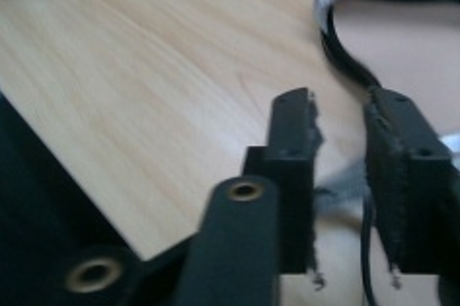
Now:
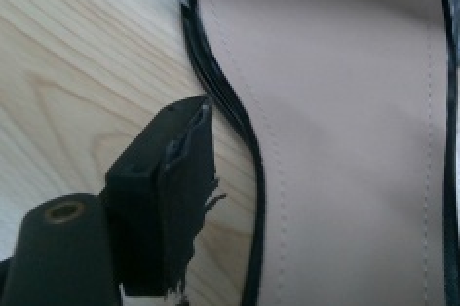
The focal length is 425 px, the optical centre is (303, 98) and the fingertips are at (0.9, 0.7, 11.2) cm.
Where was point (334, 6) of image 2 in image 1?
[409, 23]
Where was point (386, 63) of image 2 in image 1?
[442, 45]
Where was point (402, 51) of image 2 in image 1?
[450, 40]
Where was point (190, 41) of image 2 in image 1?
[328, 47]
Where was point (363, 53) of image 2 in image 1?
[428, 42]
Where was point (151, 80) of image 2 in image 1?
[304, 73]
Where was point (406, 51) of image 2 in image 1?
[452, 40]
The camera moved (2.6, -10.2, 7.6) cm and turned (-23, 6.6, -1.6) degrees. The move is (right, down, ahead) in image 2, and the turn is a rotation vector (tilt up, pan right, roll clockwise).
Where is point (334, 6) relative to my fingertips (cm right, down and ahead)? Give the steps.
In image 1: (409, 23)
Lens distortion: small
Corrected for the turn = (409, 23) rotated by (23, -6.6, 1.6) degrees = (376, -171)
Parallax in y = -171 − 6 = -177 px
Pixels from centre = -171 − 98 = -269 px
Depth = (focal length × move down − pixels from centre × move ahead) / parallax = (425 × (-10.2) − (-269) × 7.6) / (-177) = (-4335 − (-2044.4)) / (-177) = -2290.6 / (-177) = 12.9 cm
Right of the camera = (x − centre x) × depth / focal length = (334 − 303) × 12.9 / 425 = 0.9 cm
Down from the camera = (y − centre y) × depth / focal length = (6 − 98) × 12.9 / 425 = -2.8 cm
From the fingertips = (right, down, depth) − fingertips = (0.9, -2.8, 12.9) − (0.9, 0.7, 11.2) = (0.0, -3.5, 1.7) cm
If I closed now, would that point be between the fingertips? no
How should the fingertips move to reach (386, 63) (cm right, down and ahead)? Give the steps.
In image 1: (442, 45)
Lens distortion: small
Corrected for the turn = (442, 45) rotated by (23, -6.6, 1.6) degrees = (409, -139)
Parallax in y = -139 − 63 = -202 px
Pixels from centre = -139 − 98 = -237 px
Depth = (focal length × move down − pixels from centre × move ahead) / parallax = (425 × (-10.2) − (-237) × 7.6) / (-202) = (-4335 − (-1801.2)) / (-202) = -2533.8 / (-202) = 12.5 cm
Right of the camera = (x − centre x) × depth / focal length = (386 − 303) × 12.5 / 425 = 2.4 cm
Down from the camera = (y − centre y) × depth / focal length = (63 − 98) × 12.5 / 425 = -1.0 cm
From the fingertips = (right, down, depth) − fingertips = (2.4, -1.0, 12.5) − (0.9, 0.7, 11.2) = (1.5, -1.7, 1.3) cm
If I closed now, would that point be between the fingertips? no
